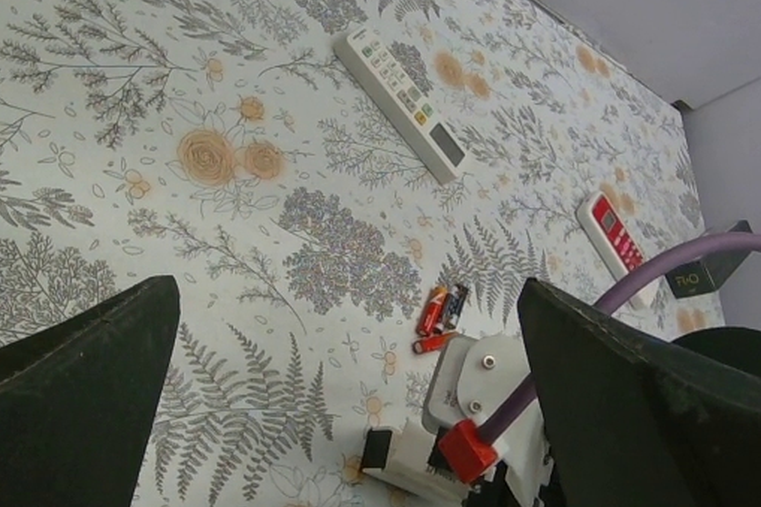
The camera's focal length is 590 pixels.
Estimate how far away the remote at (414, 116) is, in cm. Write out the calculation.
True span: about 14.7 cm
Endpoints: (349, 34), (460, 173)
Span in the image = sqrt((460 - 349)^2 + (173 - 34)^2) = 178 px
Distance = focal length * true span / span in the image = 590 * 14.7 / 178 = 48.7 cm
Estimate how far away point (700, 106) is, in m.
0.934
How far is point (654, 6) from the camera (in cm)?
76.2
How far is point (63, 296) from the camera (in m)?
0.301
